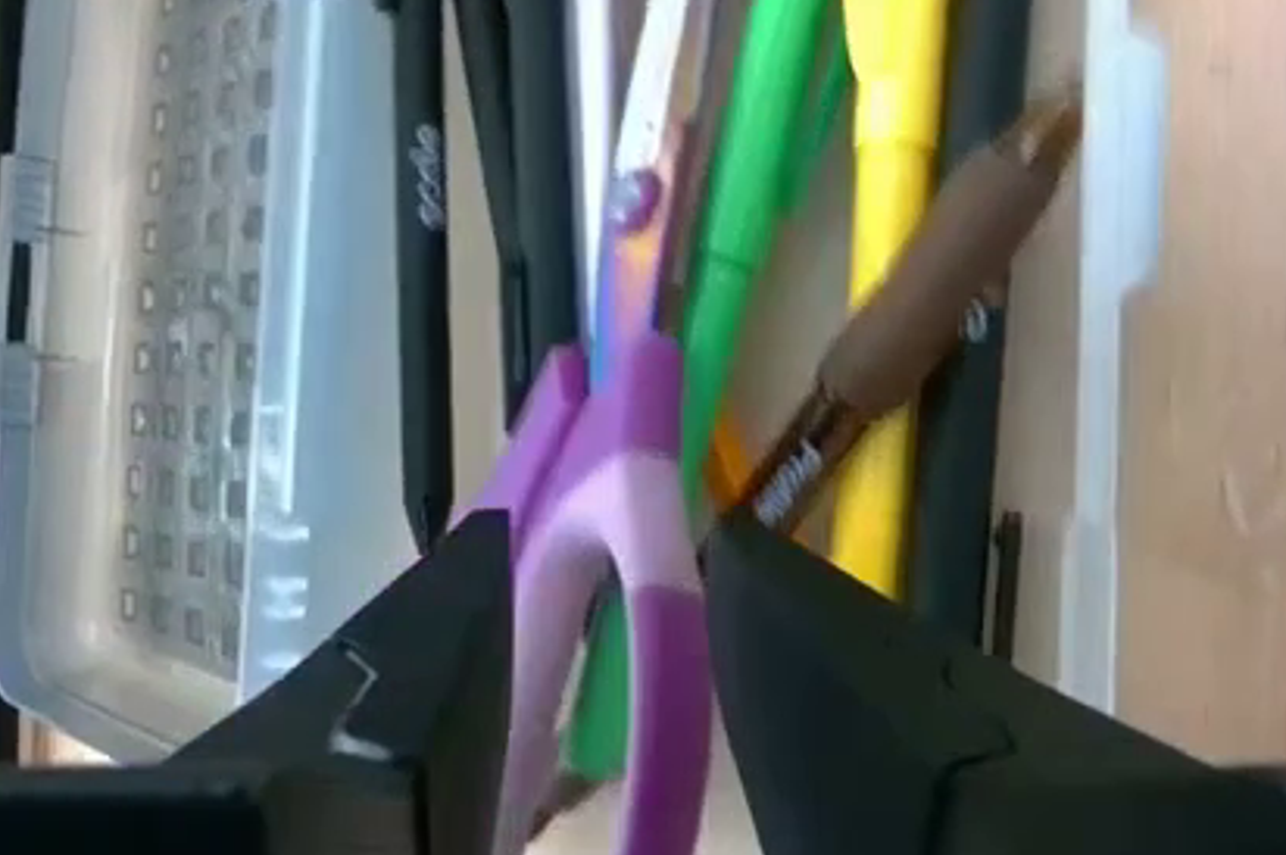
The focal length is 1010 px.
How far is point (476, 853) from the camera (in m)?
0.077
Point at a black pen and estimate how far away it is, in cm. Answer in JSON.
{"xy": [422, 213], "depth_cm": 18.5}
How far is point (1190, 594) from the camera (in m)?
0.122
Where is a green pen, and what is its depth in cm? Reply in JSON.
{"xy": [760, 151], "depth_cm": 14.4}
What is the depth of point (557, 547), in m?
0.126
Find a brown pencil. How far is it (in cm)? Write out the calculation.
Location: (900, 338)
Edges: (876, 289), (955, 344)
Span in the image = √((955 − 876)² + (344 − 289)²) = 96 px
True span ≈ 1.2 cm
Depth = focal length × true span ÷ span in the image = 1010 × 1.2 ÷ 96 = 12.6 cm
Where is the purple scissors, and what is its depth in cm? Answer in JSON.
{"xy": [603, 556], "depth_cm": 12.4}
